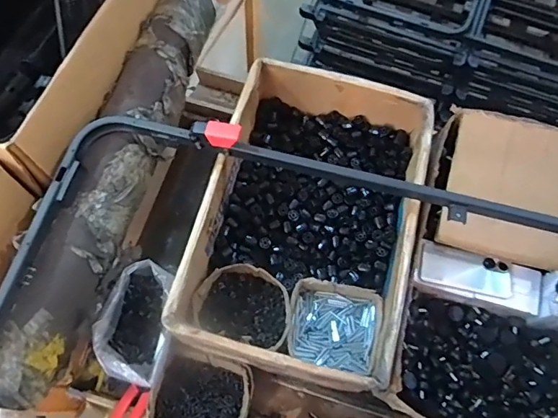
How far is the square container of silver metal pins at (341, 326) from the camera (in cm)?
80.7
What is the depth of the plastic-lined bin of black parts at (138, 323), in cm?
79.6
